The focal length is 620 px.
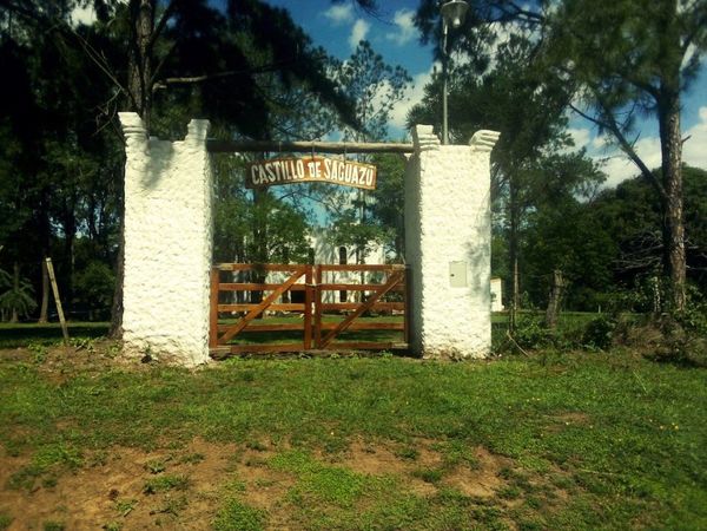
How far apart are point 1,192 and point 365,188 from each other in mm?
14210

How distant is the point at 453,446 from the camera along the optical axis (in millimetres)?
5387

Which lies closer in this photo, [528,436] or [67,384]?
[528,436]

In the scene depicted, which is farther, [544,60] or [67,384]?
[544,60]

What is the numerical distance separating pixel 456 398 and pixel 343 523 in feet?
8.64

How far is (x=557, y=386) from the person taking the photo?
289 inches

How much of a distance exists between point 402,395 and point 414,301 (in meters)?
2.96

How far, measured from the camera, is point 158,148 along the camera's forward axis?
344 inches

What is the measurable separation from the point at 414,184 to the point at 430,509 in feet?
19.9

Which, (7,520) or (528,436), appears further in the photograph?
(528,436)

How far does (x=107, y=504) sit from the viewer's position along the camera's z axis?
15.2ft

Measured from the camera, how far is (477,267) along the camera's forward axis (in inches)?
364

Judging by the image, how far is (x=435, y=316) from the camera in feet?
29.9

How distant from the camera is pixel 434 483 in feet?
16.0

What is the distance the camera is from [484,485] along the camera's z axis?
488 centimetres

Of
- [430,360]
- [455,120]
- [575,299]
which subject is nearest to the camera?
[430,360]

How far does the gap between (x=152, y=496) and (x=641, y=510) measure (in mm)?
3635

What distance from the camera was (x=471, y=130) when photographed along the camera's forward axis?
65.4 ft

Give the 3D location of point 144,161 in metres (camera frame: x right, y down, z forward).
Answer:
(-2.93, -1.46, 8.73)

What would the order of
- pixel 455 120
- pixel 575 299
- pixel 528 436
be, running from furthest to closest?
1. pixel 575 299
2. pixel 455 120
3. pixel 528 436

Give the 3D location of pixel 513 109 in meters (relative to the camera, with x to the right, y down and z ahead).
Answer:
(3.97, -3.88, 15.46)

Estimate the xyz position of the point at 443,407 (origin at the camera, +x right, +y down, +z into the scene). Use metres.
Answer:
(0.92, 1.44, 6.33)

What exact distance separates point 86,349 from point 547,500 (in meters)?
6.74
